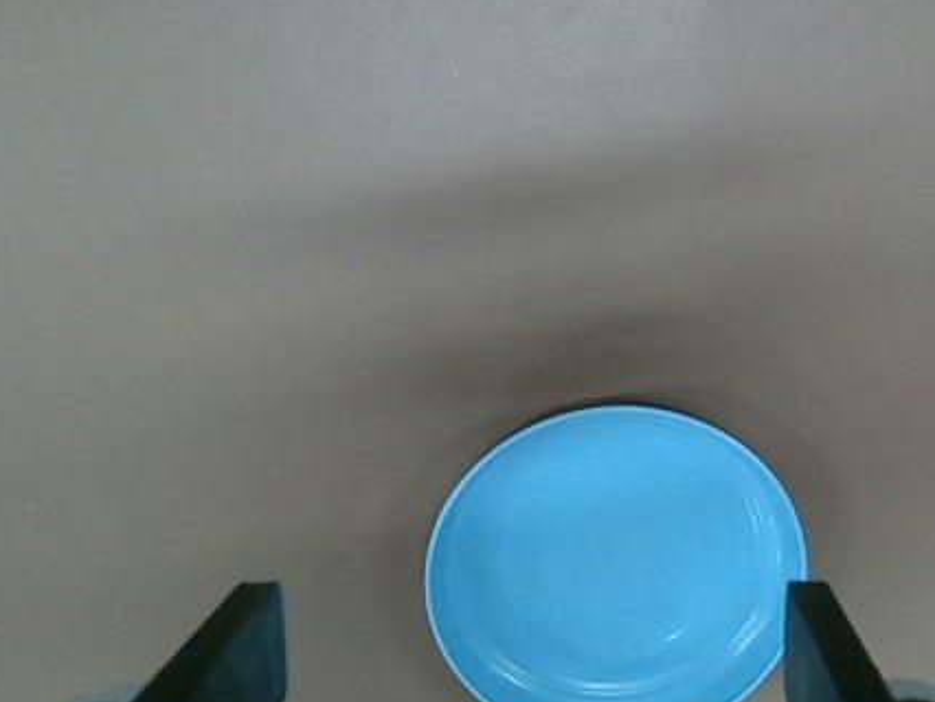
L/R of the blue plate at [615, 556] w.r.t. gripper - Right
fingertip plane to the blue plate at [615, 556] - 0.283 meters
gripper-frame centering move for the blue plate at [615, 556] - Right 0.023 meters, down 0.111 meters
